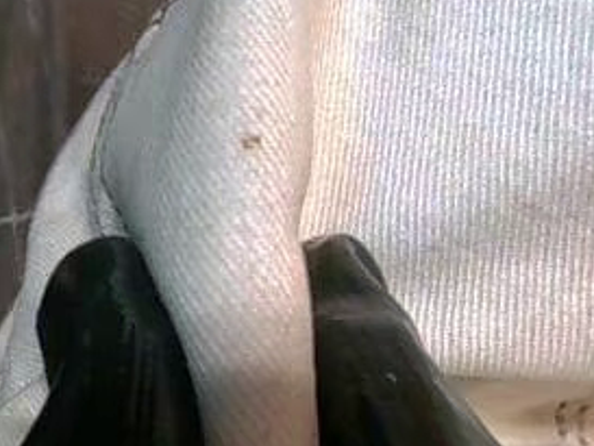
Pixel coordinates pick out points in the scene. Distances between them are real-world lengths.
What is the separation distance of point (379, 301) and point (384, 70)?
0.036m

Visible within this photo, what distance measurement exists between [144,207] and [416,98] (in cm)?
3.7

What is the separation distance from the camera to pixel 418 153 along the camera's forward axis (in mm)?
103

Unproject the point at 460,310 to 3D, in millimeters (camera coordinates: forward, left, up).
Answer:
(104, -18, -10)

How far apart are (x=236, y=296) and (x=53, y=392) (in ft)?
0.054

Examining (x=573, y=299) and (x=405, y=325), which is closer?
(x=405, y=325)

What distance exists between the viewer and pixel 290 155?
82mm

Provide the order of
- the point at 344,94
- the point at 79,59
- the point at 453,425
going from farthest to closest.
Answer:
the point at 79,59, the point at 344,94, the point at 453,425

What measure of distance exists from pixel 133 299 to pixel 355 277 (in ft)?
0.070

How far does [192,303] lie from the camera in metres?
0.071

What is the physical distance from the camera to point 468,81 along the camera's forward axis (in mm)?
104

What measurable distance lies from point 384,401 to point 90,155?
0.215 ft

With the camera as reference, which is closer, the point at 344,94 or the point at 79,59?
the point at 344,94

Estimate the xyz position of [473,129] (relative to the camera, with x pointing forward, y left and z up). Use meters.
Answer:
(0.103, -0.019, 0.010)

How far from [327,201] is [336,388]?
0.115 feet

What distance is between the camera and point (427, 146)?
0.339ft

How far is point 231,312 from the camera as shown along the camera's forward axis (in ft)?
0.229

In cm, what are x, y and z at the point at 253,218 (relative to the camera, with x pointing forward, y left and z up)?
(7.4, 0.4, 0.0)

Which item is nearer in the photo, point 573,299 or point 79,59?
point 573,299

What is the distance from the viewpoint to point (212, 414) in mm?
67

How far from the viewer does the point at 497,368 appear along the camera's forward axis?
10.6 cm

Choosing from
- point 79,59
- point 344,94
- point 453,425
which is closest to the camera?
point 453,425

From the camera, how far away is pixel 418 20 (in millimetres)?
105
